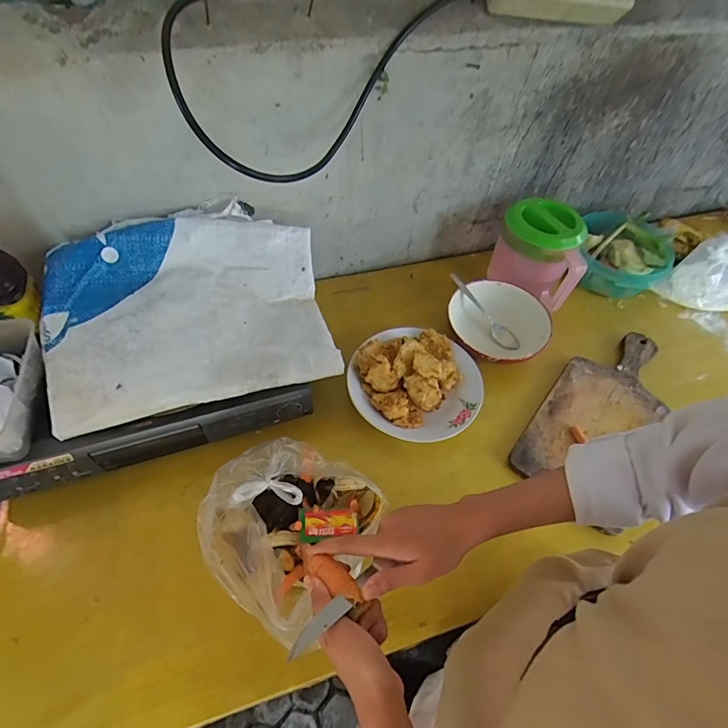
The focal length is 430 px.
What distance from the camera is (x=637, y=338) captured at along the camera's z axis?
2.506ft

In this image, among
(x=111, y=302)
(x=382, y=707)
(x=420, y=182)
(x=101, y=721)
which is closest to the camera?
(x=382, y=707)

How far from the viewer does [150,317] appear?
1.792ft

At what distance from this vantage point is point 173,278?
1.919ft

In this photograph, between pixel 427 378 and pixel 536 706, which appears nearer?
pixel 536 706

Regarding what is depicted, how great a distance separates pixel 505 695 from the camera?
33.4 centimetres

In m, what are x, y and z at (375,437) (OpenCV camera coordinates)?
(0.018, 0.109, 0.641)

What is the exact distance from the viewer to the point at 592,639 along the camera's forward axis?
0.889ft

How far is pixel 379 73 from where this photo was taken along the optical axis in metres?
0.55

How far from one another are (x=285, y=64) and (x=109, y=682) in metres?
0.73

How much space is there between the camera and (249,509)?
53.5cm

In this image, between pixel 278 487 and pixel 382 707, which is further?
pixel 278 487

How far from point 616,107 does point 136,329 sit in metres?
0.84

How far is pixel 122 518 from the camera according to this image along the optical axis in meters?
0.56

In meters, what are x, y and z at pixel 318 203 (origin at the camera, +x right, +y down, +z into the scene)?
(-0.073, -0.260, 0.698)

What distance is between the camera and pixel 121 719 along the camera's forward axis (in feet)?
1.46

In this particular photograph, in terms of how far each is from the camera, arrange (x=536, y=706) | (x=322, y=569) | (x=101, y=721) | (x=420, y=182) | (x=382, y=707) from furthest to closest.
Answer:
(x=420, y=182)
(x=101, y=721)
(x=322, y=569)
(x=382, y=707)
(x=536, y=706)

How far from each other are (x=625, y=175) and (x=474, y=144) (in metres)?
0.39

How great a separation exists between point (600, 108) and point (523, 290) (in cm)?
31.8

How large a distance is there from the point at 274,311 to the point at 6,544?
1.464ft

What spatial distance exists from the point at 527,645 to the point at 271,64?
0.66 metres

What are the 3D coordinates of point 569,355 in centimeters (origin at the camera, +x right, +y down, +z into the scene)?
(36.2, -1.6, 75.8)
